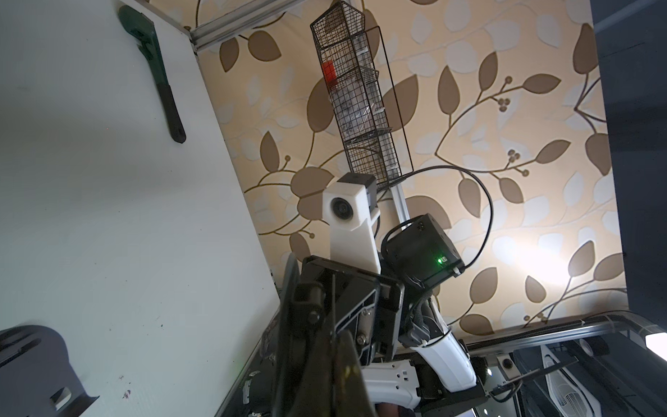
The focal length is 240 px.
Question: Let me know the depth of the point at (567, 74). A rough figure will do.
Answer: 585 mm.

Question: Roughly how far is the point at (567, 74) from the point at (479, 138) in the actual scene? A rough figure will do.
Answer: 234 mm.

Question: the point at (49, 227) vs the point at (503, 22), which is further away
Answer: The point at (503, 22).

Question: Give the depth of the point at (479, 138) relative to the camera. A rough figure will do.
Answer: 635 mm.

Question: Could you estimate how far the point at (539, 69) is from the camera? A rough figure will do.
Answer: 591 mm.

